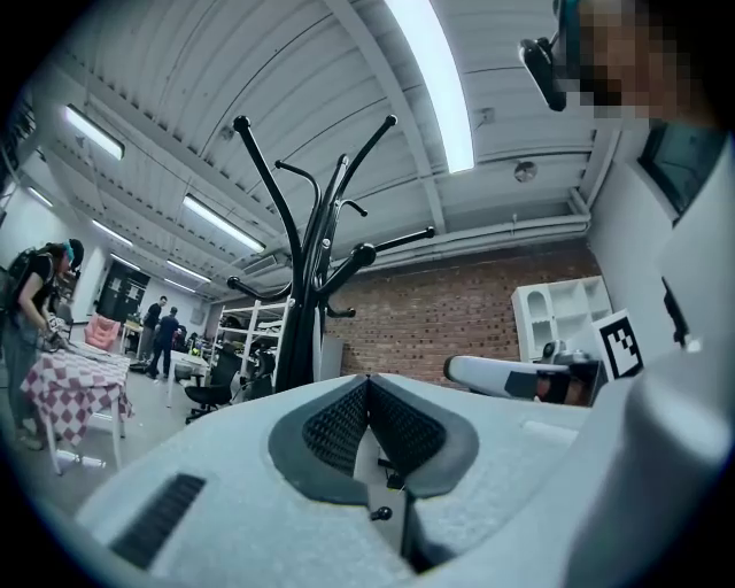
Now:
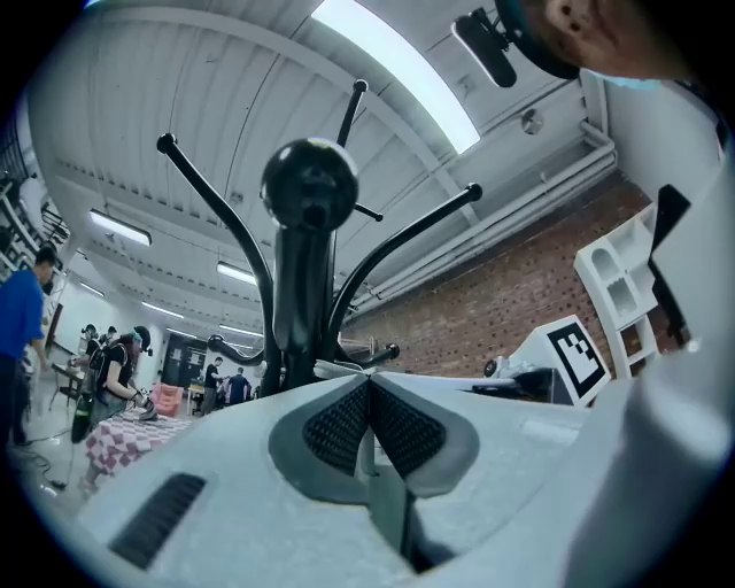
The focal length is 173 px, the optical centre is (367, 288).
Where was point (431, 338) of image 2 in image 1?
[373, 319]
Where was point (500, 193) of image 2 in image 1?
[472, 216]
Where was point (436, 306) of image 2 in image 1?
[386, 293]
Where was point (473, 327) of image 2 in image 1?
[411, 320]
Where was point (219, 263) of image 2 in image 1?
[187, 195]
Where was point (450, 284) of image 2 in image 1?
[403, 277]
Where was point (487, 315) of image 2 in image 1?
[426, 313]
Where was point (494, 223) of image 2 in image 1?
[458, 239]
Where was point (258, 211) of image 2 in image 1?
[242, 154]
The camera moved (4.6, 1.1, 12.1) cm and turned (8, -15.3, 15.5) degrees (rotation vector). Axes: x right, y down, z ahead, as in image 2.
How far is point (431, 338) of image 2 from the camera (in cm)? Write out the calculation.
In image 1: (373, 319)
Lens distortion: small
Without the rotation = (373, 319) rotated by (-8, 15.3, -15.5) degrees = (434, 337)
Parallax in x = 434 - 431 = 3 px, too small to triangulate
Estimated depth ≈ 199.2 cm
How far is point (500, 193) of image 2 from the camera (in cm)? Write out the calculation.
In image 1: (472, 216)
Lens distortion: too large to triangulate
Estimated depth ≈ 147.3 cm
